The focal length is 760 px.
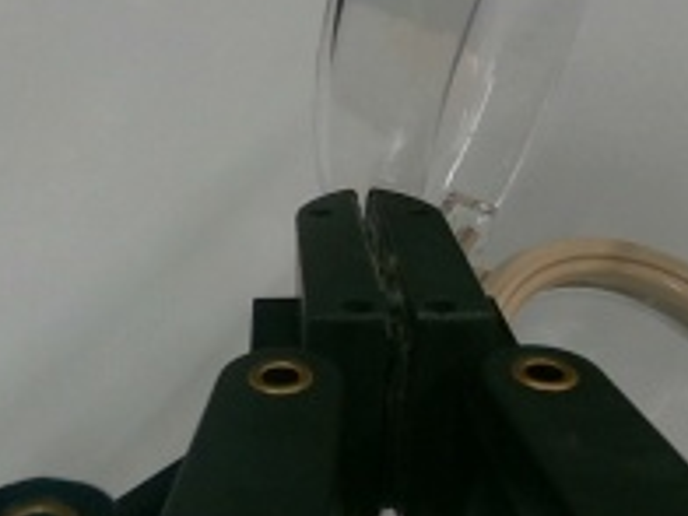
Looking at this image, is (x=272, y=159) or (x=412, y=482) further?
(x=272, y=159)

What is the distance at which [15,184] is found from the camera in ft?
0.895

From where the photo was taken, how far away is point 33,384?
228 mm

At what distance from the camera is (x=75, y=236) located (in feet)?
0.868

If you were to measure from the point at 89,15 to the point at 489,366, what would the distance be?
1.030ft

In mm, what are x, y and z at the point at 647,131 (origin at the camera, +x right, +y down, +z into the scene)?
(142, -59, 364)

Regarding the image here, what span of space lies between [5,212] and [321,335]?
0.216 m

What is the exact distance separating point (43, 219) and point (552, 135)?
221 millimetres

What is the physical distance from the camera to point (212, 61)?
1.103 feet

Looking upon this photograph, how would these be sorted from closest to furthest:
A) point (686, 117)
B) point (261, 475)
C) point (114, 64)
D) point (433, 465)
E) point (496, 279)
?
point (261, 475) → point (433, 465) → point (496, 279) → point (114, 64) → point (686, 117)

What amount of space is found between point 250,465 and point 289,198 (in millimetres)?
238

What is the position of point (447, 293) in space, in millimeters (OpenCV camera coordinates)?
(12, 4, 88)

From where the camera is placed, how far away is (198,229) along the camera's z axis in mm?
278

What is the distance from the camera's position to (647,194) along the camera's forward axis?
33.6 cm

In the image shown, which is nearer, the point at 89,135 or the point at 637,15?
the point at 89,135

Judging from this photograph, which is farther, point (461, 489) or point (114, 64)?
point (114, 64)

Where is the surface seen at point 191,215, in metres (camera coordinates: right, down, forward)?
(-0.057, -0.016, 0.281)

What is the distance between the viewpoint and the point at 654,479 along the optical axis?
0.062 metres

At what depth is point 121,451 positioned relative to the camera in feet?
0.728

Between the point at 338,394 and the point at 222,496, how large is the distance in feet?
0.057

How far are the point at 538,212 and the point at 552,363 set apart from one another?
24.6 centimetres

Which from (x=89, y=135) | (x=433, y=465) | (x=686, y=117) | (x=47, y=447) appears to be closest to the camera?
(x=433, y=465)

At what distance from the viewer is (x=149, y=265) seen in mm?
264
